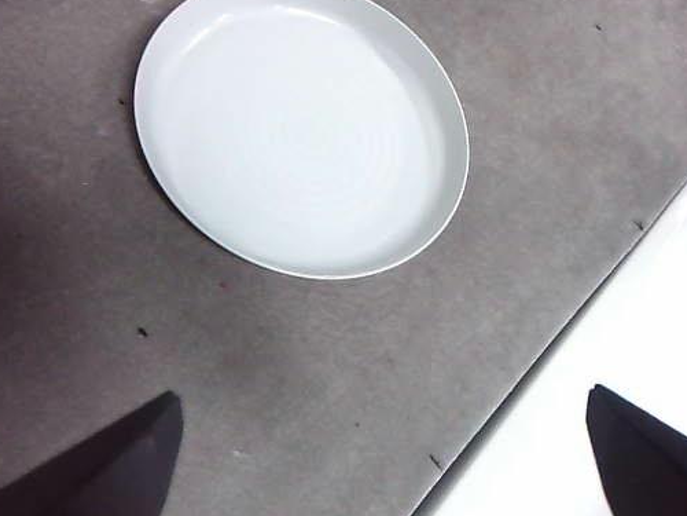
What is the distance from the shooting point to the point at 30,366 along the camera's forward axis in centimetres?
28.4

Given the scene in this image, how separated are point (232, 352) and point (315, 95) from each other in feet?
0.518

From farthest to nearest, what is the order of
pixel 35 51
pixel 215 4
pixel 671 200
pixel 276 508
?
1. pixel 671 200
2. pixel 215 4
3. pixel 35 51
4. pixel 276 508

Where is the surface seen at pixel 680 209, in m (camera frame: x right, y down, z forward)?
(0.242, -0.035, 0.434)

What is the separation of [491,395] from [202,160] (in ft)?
0.664

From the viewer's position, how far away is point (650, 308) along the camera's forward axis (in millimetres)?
397

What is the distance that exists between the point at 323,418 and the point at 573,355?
16.0 centimetres

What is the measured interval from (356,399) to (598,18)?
354mm

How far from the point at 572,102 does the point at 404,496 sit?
29.2cm

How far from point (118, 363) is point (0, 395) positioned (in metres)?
0.047

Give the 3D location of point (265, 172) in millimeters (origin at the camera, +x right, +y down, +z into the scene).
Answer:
(-42, -47, 344)

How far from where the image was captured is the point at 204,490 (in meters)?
0.289

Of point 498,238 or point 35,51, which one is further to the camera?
point 498,238

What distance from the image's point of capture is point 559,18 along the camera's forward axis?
18.07 inches

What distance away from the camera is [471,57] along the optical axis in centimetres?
42.1

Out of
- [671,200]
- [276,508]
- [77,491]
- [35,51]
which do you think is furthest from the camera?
[671,200]

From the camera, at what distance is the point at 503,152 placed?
403mm

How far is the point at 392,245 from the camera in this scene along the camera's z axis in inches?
13.74

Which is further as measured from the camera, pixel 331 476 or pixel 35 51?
pixel 35 51

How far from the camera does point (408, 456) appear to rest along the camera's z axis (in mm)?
320

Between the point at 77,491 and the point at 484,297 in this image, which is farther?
the point at 484,297

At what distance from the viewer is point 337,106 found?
371 millimetres

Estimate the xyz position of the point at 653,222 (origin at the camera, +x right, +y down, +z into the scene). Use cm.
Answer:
(21.5, -2.5, 42.1)
